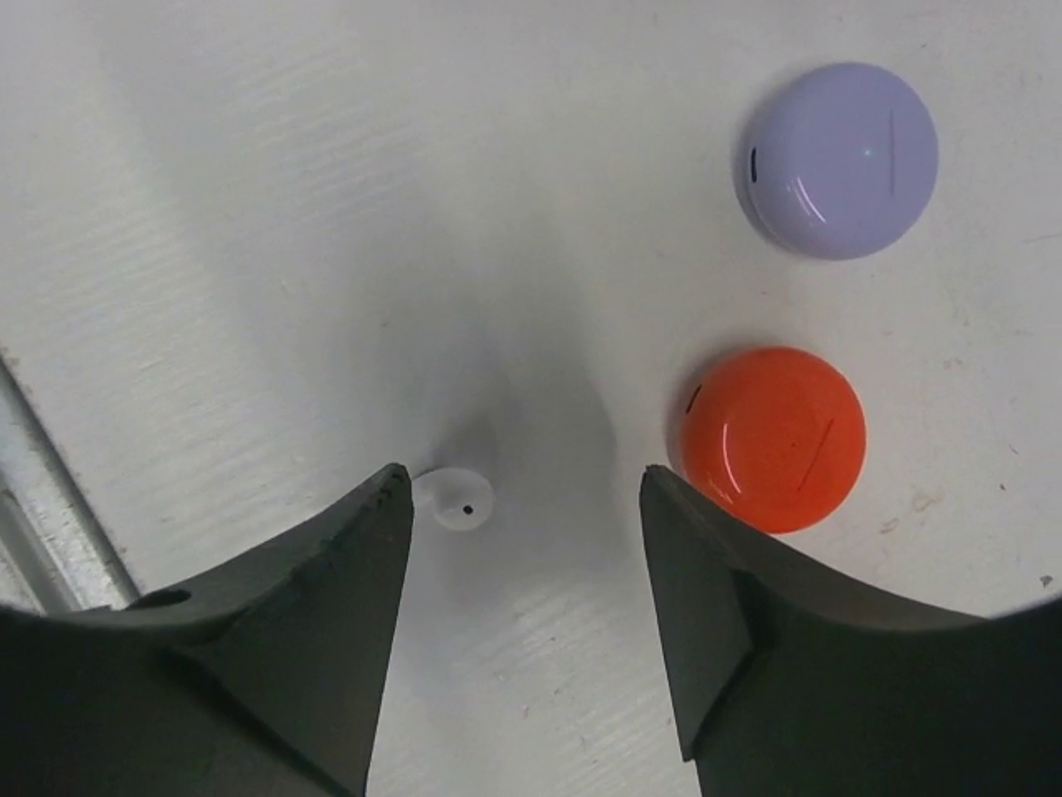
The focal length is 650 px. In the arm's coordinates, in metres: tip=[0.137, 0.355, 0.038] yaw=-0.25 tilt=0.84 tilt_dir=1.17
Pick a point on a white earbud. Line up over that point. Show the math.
White earbud: pixel (452, 493)
Spot straight below the gripper: (515, 466)
Offset right in the picture ≈ -0.017 m
Offset up in the picture ≈ -0.007 m
Picture right, in the arm's axes = (cos(yaw), sin(yaw)) = (cos(-0.25), sin(-0.25)) = (0.969, -0.247)
Picture up, in the arm's axes = (-sin(yaw), cos(yaw)) = (0.247, 0.969)
Move = offset right × picture right + offset up × picture up = -0.017 × (0.969, -0.247) + (-0.007) × (0.247, 0.969) = (-0.018, -0.003) m
New position = tip + move = (0.137, 0.355) + (-0.018, -0.003) = (0.119, 0.352) m
Distance to move = √((-0.018)² + (-0.003)²) = 0.018 m
Lined up before the move (within 0.02 m)? 0.018 < 0.02, so yes
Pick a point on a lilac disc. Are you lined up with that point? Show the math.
Lilac disc: pixel (842, 150)
Spot straight below the gripper: (515, 466)
Offset right in the picture ≈ 0.079 m
Offset up in the picture ≈ 0.080 m
Picture right, in the arm's axes = (cos(yaw), sin(yaw)) = (cos(-0.25), sin(-0.25)) = (0.969, -0.247)
Picture up, in the arm's axes = (-sin(yaw), cos(yaw)) = (0.247, 0.969)
Move = offset right × picture right + offset up × picture up = 0.079 × (0.969, -0.247) + 0.080 × (0.247, 0.969) = (0.096, 0.058) m
New position = tip + move = (0.137, 0.355) + (0.096, 0.058) = (0.233, 0.413) m
Distance to move = √(0.096² + 0.058²) = 0.112 m
Lined up (within 0.02 m)? 0.112 ≥ 0.02, so no
